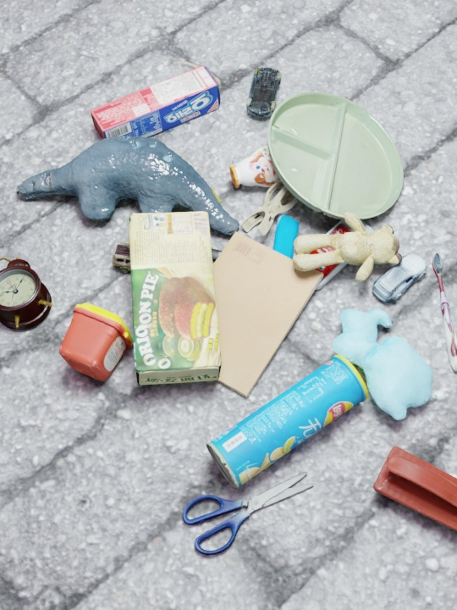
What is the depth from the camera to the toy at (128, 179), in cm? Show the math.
Opposite edges: (18, 196), (233, 218)
Actual size parallel to the image plane ≈ 33.0 cm
Apparent size = √((233 − 18)² + (218 − 196)²) = 216 px
Focal length ≈ 780 px
Depth = focal length × actual size ÷ apparent size = 780 × 33.0 ÷ 216 = 119.2 cm
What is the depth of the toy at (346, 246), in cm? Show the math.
Opposite edges: (293, 244), (399, 261)
Actual size parallel to the image plane ≈ 15.3 cm
Apparent size = √((399 − 293)² + (261 − 244)²) = 107 px
Depth = focal length × actual size ÷ apparent size = 780 × 15.3 ÷ 107 = 111.5 cm
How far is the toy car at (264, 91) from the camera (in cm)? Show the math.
Opposite edges: (270, 67), (258, 120)
Actual size parallel to the image plane ≈ 9.0 cm
Apparent size = √((270 − 258)² + (120 − 67)²) = 54 px
Depth = focal length × actual size ÷ apparent size = 780 × 9.0 ÷ 54 = 130.0 cm
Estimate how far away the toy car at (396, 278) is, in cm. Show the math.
Opposite edges: (377, 299), (421, 258)
Actual size parallel to the image plane ≈ 8.7 cm
Apparent size = √((421 − 377)² + (299 − 258)²) = 60 px
Depth = focal length × actual size ÷ apparent size = 780 × 8.7 ÷ 60 = 113.1 cm
